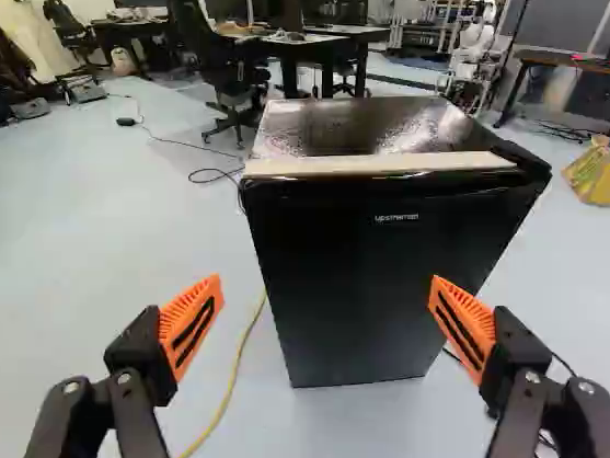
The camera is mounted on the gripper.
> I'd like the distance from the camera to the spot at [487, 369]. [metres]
0.110 m
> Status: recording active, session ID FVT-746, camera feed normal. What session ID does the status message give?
The session ID is FVT-746.
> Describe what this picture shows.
A small black fridge stands on a pale floor between two orange-tipped grippers, with desks, office chairs and equipment in the room behind it.
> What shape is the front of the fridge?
Roughly rectangular
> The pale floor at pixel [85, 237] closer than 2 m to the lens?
Yes
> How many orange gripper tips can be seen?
There are two orange gripper tips.
